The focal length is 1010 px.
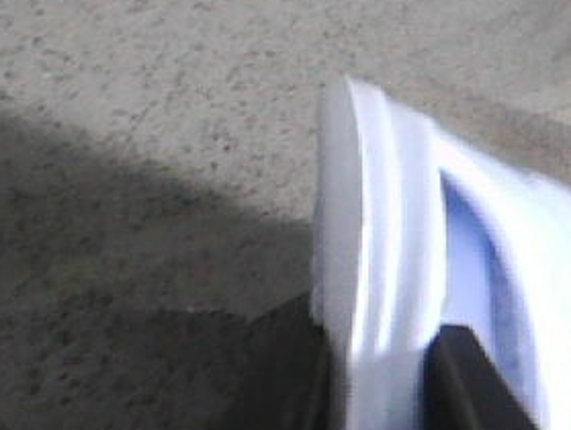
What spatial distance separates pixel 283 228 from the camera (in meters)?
0.328

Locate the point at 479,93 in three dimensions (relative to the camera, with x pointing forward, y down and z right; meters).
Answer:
(0.505, -0.062, 0.099)

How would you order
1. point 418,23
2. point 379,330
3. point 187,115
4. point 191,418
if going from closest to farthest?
point 379,330, point 191,418, point 187,115, point 418,23

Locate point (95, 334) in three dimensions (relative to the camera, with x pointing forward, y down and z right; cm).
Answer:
(25.1, 2.8, -4.5)

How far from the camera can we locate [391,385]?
11.3 centimetres

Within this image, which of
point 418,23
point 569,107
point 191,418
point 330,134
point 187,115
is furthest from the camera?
point 569,107

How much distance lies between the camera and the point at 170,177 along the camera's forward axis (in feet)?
0.949

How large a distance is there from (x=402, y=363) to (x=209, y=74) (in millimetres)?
216

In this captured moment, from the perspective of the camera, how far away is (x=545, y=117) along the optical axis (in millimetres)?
579

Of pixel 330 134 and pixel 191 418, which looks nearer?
pixel 330 134

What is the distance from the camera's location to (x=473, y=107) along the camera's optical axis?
1.612 feet

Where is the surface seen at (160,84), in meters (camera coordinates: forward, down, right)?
(0.297, -0.038, -0.036)

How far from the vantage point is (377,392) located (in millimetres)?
112

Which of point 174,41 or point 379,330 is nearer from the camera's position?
point 379,330

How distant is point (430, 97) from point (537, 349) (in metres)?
0.315

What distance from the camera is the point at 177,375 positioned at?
269 mm

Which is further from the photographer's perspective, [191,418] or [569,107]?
[569,107]

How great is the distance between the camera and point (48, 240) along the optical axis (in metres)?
0.247

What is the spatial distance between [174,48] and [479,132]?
22.3 cm

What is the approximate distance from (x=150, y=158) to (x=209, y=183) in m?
0.025

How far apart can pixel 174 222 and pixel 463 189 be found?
0.147 meters

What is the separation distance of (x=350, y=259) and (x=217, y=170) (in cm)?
18.9

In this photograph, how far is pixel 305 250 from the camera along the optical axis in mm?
333
